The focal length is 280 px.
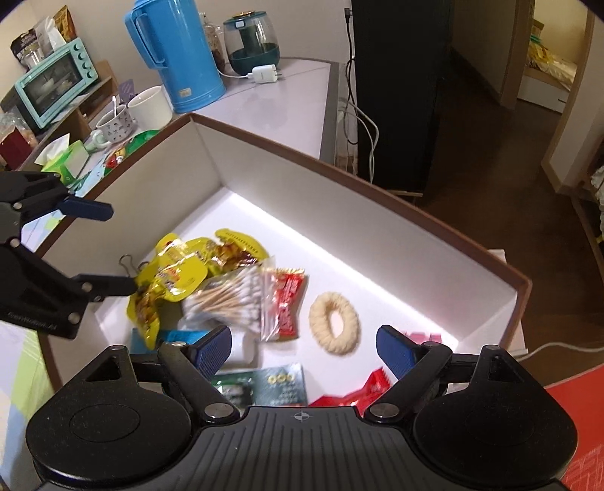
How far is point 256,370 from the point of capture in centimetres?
23.0

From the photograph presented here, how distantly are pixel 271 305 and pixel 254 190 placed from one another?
0.430ft

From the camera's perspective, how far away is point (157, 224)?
1.020ft

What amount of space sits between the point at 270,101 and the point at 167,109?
0.22 metres

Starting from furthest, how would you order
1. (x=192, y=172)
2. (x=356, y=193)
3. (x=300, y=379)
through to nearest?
1. (x=192, y=172)
2. (x=300, y=379)
3. (x=356, y=193)

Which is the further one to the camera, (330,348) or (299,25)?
(299,25)

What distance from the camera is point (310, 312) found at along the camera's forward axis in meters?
0.24

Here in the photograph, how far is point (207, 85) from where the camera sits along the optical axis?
0.50 metres

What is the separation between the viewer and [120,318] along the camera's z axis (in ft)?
0.90

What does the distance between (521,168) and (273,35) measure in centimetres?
165.1

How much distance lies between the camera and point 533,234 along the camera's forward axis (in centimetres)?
107.0

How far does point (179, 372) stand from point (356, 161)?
3.492 ft

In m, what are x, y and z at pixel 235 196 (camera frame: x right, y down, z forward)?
(-0.083, -0.081, 0.342)

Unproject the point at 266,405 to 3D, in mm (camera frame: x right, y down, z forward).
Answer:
(-30, 120, 214)

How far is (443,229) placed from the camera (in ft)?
0.48

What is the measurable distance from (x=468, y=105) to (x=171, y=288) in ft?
7.87

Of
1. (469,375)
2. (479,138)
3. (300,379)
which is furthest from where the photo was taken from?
(479,138)

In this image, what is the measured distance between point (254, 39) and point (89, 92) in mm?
1041

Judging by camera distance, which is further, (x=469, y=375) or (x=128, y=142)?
(x=128, y=142)

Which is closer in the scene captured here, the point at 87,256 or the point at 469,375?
the point at 469,375

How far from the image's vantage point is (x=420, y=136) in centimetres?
87.1

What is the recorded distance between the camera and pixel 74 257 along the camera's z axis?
233 mm

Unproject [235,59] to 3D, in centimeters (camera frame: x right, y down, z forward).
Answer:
(-15.9, -48.1, 53.3)
